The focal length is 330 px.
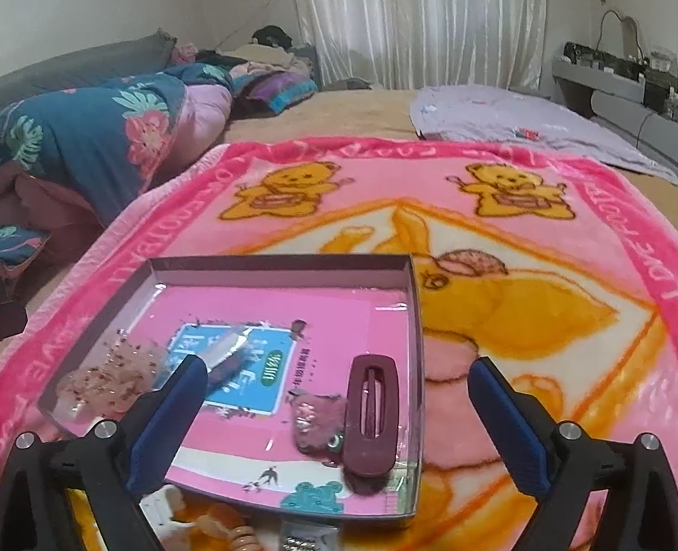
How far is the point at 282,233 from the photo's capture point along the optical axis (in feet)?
1.397

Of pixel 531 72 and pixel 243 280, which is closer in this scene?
pixel 243 280

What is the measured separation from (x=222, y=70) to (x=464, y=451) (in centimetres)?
131.0

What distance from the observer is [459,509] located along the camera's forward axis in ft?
0.503

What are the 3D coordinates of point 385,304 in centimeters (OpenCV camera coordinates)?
(4.3, 2.7, 30.3)

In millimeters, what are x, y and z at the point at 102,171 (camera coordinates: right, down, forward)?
(-407, -177, 442)

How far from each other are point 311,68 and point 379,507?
8.599 feet

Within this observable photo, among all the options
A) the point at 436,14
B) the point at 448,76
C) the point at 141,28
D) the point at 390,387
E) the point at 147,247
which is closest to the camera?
the point at 390,387

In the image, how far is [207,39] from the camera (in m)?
2.077

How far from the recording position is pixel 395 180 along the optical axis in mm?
521

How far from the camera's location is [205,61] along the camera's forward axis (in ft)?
5.414

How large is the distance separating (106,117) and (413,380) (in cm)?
62.9

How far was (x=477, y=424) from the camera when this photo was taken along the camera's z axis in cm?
19.9

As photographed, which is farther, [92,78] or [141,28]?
[141,28]

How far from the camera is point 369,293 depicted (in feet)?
1.040

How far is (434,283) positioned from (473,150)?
1.333 ft

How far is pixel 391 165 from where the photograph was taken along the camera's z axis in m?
0.576

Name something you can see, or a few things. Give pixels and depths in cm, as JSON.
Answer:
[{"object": "bow", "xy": [108, 379], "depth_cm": 21.6}, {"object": "maroon hair clip", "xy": [370, 411], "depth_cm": 19.0}]
